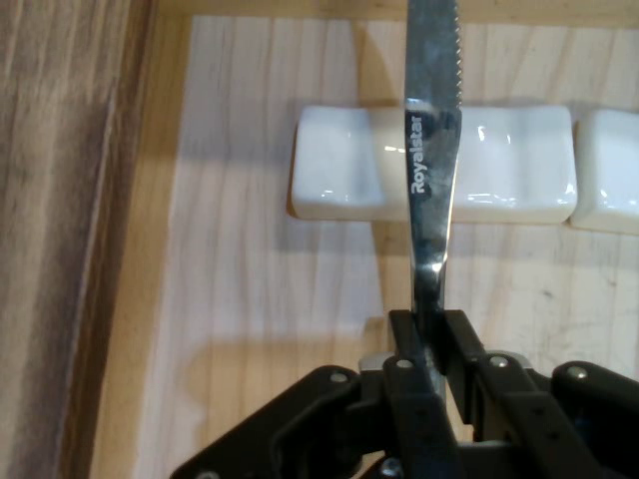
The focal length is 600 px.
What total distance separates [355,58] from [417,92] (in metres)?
0.093

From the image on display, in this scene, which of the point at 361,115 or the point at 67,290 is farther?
the point at 361,115

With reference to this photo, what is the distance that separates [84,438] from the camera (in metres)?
0.141

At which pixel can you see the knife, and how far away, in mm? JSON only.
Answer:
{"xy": [432, 200], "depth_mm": 177}

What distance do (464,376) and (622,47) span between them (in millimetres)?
177

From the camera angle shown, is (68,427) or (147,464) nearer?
(68,427)

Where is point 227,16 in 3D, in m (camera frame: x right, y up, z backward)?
(-0.041, 0.098, -0.267)

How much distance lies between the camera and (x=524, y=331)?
0.233 meters

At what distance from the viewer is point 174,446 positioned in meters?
0.236

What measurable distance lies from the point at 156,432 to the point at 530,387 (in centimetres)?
16.3

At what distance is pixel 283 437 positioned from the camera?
11.2cm

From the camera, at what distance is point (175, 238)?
0.827 feet

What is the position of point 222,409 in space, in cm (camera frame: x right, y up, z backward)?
(-3.8, -6.7, -23.8)

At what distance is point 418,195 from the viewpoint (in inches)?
6.96

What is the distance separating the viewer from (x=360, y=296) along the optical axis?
0.241 metres

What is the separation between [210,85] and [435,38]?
0.400 feet

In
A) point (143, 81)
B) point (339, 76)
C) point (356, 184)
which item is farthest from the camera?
point (339, 76)

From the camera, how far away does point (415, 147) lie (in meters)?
0.175
